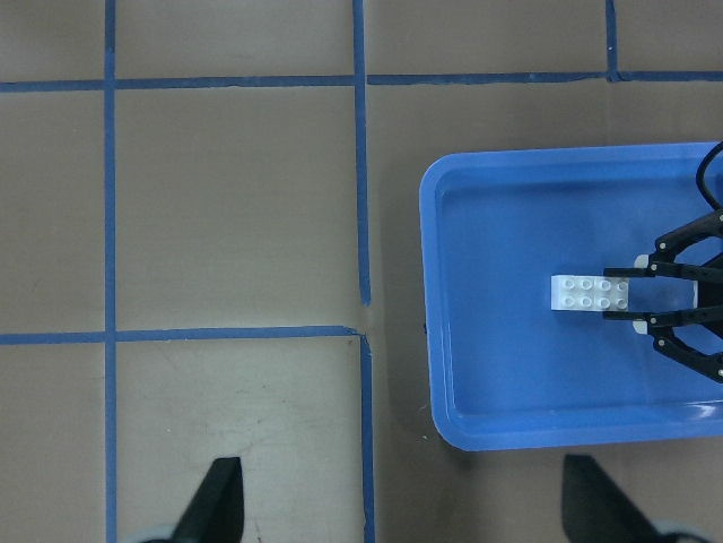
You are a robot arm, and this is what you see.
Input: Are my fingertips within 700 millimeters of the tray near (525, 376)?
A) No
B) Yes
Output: B
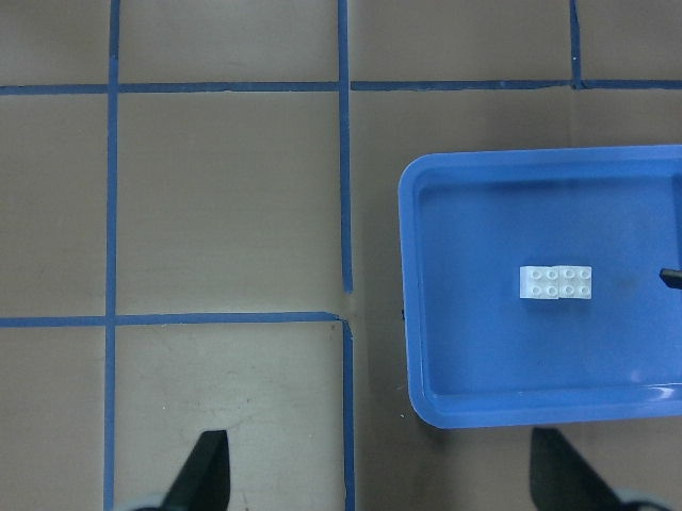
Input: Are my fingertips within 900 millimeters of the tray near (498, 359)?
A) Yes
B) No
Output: A
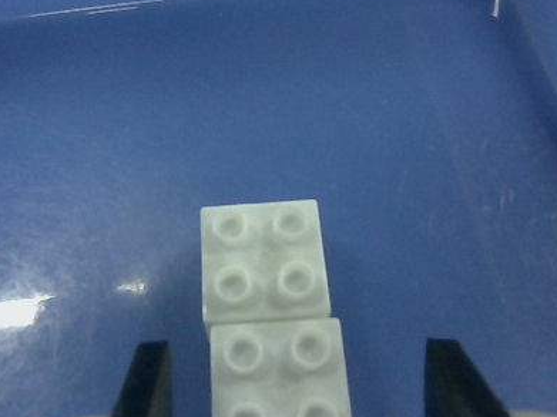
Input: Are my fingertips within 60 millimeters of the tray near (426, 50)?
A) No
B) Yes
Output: A
